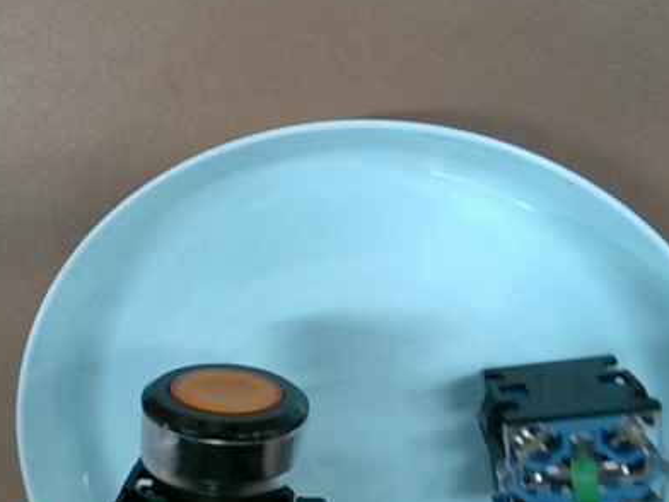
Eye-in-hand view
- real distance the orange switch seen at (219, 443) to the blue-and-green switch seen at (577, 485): 3.3 inches
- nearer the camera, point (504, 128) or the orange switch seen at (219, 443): The orange switch seen at (219, 443)
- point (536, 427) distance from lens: 5.9 inches
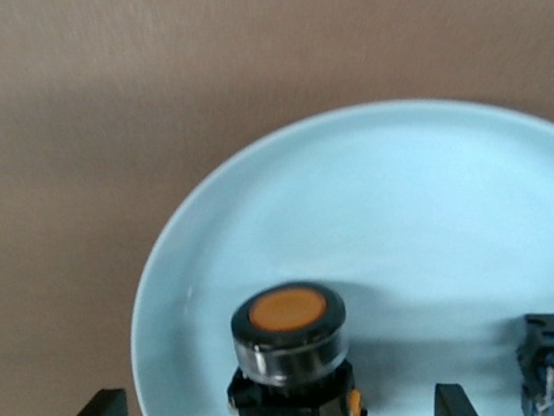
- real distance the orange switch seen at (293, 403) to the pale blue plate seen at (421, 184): 3.0 inches
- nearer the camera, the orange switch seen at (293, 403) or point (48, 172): The orange switch seen at (293, 403)
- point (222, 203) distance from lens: 6.4 inches
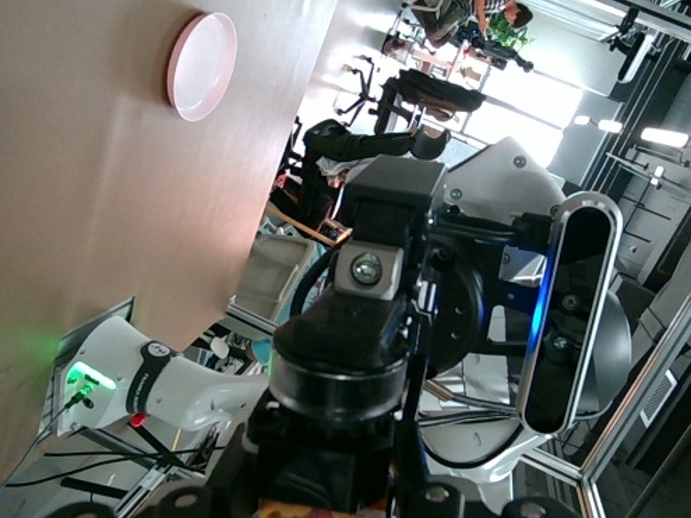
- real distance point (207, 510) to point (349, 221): 4.1 inches
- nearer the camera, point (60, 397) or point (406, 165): Point (406, 165)
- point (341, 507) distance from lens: 5.3 inches
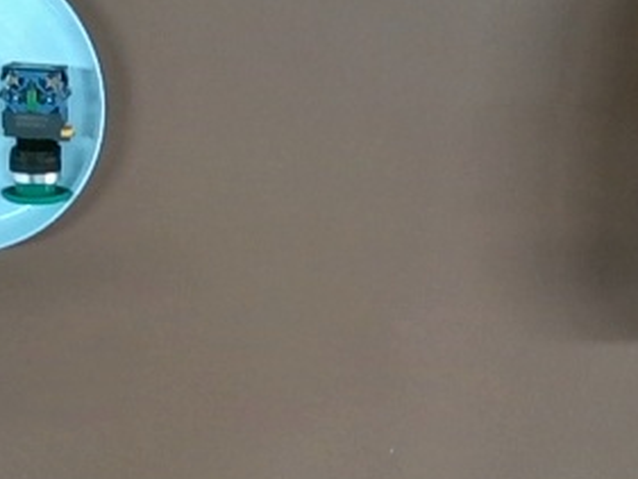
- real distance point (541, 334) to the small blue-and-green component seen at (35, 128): 13.5 inches
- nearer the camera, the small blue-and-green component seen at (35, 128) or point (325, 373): The small blue-and-green component seen at (35, 128)
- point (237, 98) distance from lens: 20.3 inches
